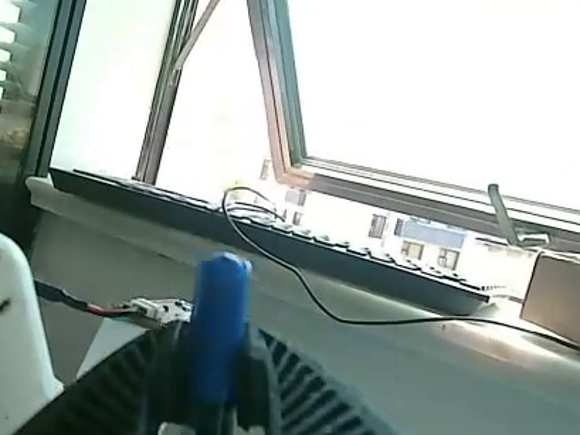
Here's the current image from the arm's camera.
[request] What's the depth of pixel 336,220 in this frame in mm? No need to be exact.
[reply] 1119
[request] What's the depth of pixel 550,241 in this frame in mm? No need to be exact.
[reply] 894
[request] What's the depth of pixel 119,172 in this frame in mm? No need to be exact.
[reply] 885
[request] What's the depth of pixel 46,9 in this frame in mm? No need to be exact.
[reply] 747
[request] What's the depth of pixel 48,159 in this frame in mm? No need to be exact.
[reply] 776
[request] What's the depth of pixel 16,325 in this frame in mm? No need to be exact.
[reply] 133
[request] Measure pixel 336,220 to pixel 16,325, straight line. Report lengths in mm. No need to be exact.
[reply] 996
